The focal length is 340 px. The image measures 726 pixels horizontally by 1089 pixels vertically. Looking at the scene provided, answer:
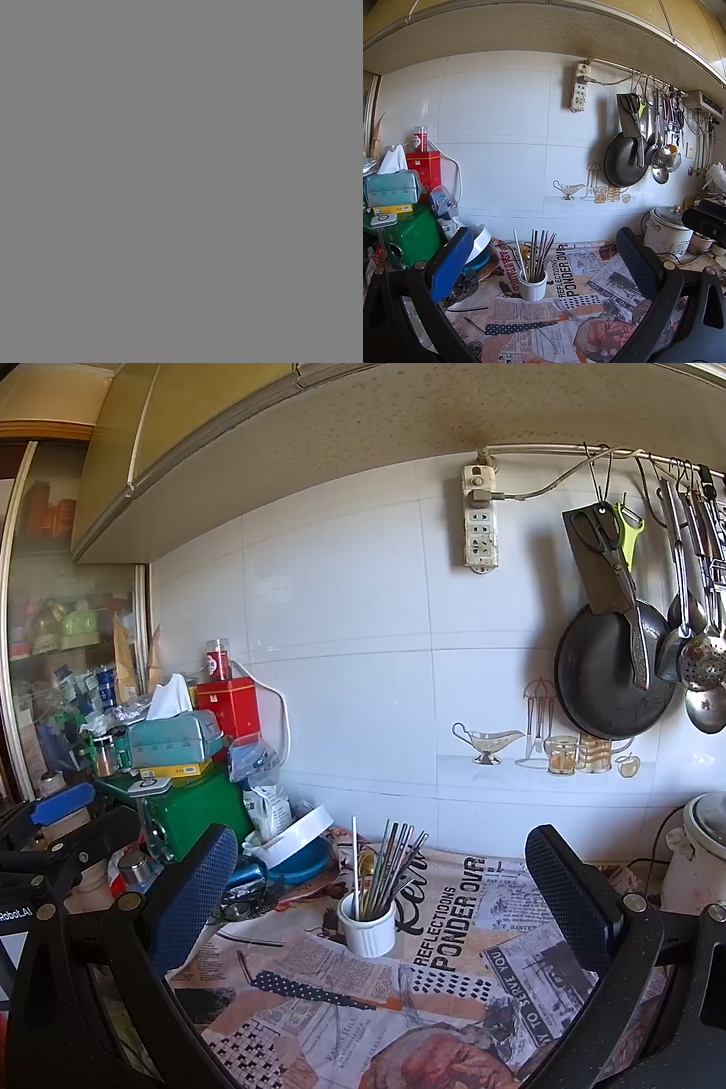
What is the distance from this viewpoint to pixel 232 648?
800mm

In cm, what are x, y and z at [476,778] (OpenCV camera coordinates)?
(21.3, 9.9, 62.5)

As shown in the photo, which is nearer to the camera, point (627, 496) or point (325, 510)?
point (627, 496)

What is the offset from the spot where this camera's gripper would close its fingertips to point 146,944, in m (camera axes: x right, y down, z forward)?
(-0.060, 0.013, -0.070)

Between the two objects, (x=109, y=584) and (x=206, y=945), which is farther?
(x=109, y=584)

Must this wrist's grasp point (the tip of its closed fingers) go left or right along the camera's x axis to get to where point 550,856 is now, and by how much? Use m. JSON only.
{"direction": "right", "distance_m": 0.050}

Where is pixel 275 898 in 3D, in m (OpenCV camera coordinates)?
(-0.174, 0.330, 0.593)

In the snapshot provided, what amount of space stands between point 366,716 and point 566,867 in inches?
24.22

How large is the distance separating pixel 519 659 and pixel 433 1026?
1.939 feet

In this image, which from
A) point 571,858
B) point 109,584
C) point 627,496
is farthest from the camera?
point 109,584

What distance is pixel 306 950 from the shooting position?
498 millimetres

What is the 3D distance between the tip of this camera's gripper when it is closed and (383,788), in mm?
593

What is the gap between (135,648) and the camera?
911 millimetres

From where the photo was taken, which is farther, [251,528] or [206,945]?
[251,528]

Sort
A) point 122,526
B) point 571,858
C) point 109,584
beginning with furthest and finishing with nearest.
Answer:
point 109,584, point 122,526, point 571,858

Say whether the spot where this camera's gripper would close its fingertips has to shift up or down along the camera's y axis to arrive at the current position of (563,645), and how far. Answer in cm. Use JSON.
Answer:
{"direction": "up", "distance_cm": 16.3}

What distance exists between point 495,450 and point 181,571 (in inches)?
33.54

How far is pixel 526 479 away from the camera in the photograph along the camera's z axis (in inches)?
17.20

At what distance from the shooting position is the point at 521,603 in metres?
0.513

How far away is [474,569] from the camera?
52.5cm

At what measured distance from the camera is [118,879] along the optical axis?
1.607 ft

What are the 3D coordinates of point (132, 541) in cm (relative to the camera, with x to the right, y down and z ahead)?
(-60.8, -48.0, 65.6)

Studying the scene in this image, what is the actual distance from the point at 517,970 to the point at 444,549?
0.714m

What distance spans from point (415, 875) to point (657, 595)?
72.4 centimetres

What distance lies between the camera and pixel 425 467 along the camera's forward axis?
0.508 metres

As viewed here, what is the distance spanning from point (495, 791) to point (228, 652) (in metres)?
0.693

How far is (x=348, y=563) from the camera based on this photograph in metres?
0.625
